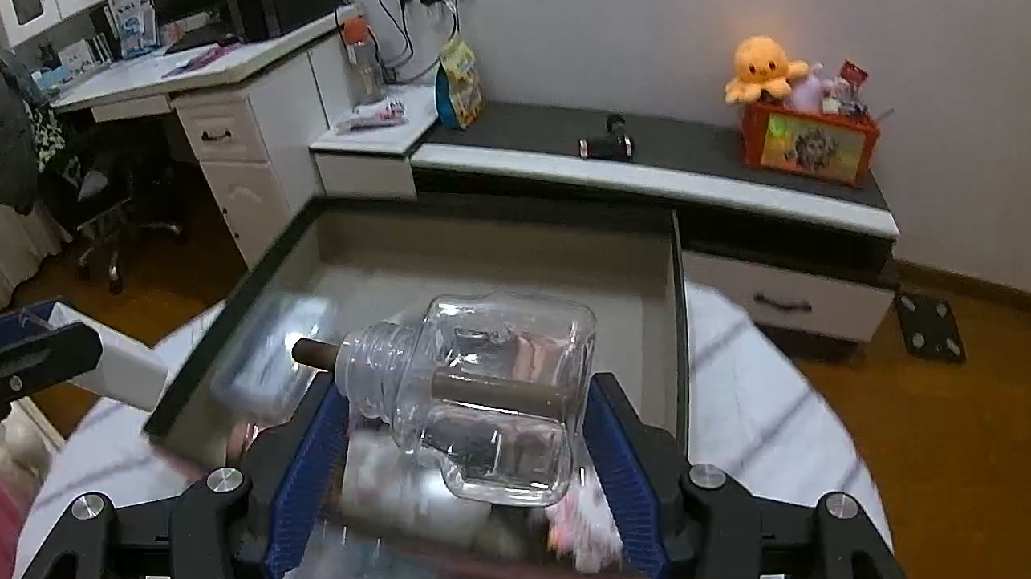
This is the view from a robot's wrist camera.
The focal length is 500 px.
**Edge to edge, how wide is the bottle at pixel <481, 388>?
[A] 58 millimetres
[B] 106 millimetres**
[A]

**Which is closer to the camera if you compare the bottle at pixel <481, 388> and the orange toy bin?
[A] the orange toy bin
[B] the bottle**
[B]

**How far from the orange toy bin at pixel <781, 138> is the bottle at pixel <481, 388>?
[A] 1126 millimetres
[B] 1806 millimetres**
[A]

